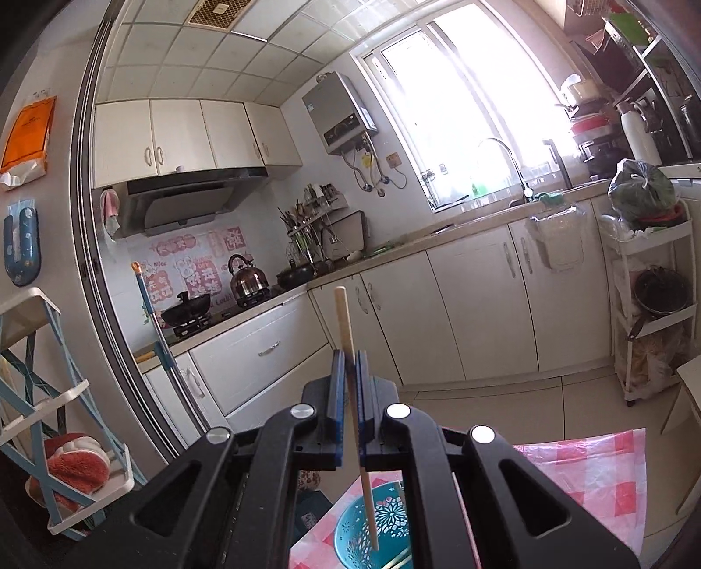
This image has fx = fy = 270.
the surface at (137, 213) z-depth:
108.2 cm.
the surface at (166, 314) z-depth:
112.7 cm.
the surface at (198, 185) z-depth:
121.4 cm.
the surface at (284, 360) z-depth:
133.3 cm.
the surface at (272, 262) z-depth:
203.9 cm.
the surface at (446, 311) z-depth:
113.4 cm.
